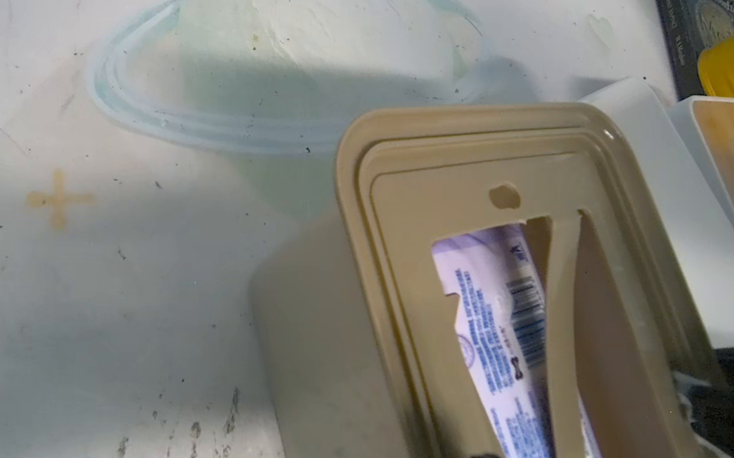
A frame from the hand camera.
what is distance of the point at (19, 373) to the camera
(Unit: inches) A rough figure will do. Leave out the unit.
5
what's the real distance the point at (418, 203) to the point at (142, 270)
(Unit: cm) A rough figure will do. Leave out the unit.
12
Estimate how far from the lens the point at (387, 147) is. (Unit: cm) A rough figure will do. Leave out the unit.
11
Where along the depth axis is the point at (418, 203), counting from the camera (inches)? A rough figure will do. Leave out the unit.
5
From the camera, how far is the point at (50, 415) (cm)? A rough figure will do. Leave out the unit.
13
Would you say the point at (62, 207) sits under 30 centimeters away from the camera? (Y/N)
Y
